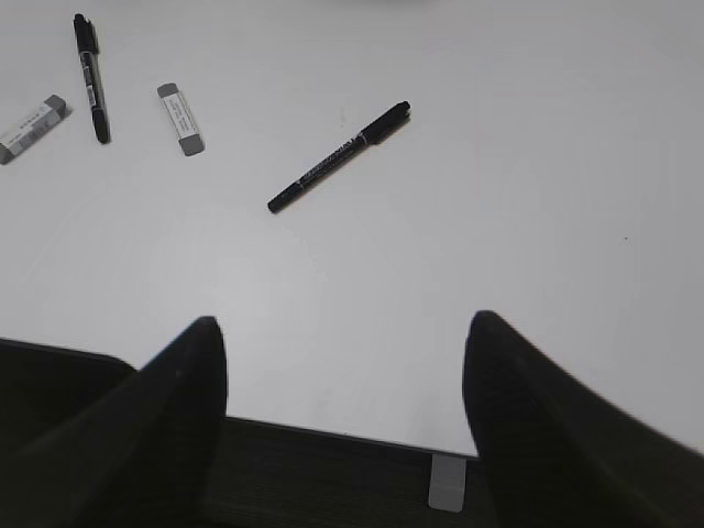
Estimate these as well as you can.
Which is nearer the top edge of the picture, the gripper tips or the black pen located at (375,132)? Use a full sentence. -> The black pen located at (375,132) is closer to the top edge than the gripper tips.
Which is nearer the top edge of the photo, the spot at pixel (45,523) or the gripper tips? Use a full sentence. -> The gripper tips are nearer the top of the photo than the spot at pixel (45,523).
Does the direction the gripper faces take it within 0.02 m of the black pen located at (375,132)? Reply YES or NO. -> NO
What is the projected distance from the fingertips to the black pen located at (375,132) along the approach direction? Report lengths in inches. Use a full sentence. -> Ignoring sideways offset, the black pen located at (375,132) is ahead of the fingertips along the gripper's pointing direction by 11.9 in.
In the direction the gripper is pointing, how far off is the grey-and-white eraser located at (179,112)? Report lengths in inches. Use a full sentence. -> In the pointing direction, the distance still to close between the jaws and the grey-and-white eraser located at (179,112) is 12.4 in.
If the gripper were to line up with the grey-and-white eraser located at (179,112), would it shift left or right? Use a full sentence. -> To grasp the grey-and-white eraser located at (179,112), the jaws have to slide left.
